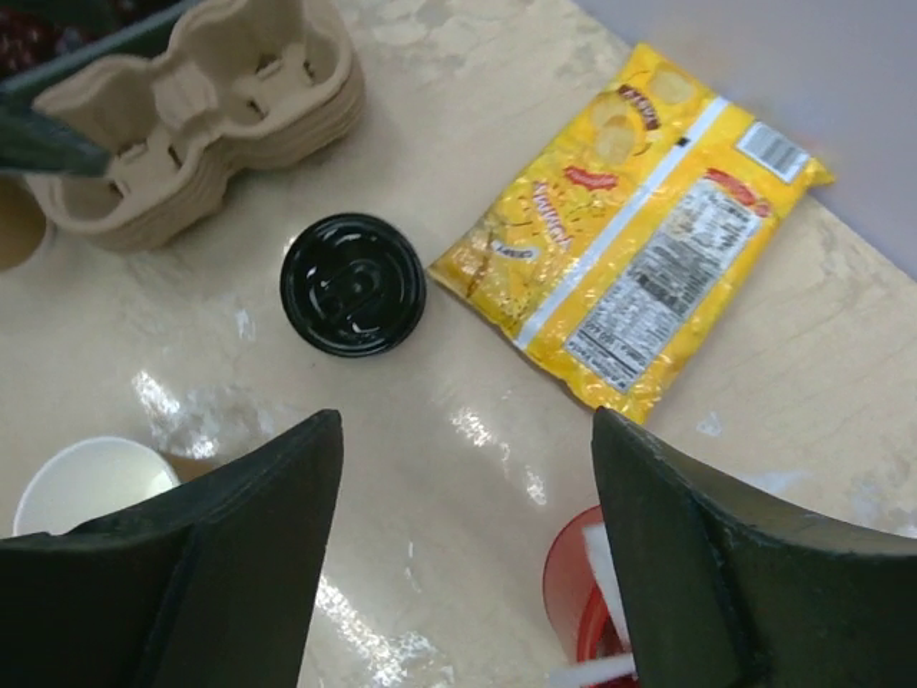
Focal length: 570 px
Find the true width of the lid at <351, 275>. I need it in inches.
3.5 in.

Report the depth value at the lid at <351, 275>. I need it in inches.
14.3 in.

